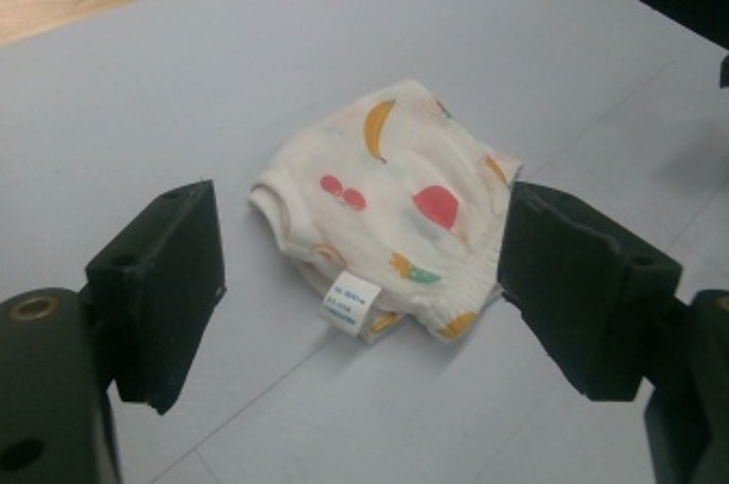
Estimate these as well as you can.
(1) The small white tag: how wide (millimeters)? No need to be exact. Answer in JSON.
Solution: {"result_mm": 21}
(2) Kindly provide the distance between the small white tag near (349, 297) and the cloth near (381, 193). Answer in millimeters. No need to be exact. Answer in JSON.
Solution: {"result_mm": 88}
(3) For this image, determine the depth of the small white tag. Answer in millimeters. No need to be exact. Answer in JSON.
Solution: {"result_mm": 215}
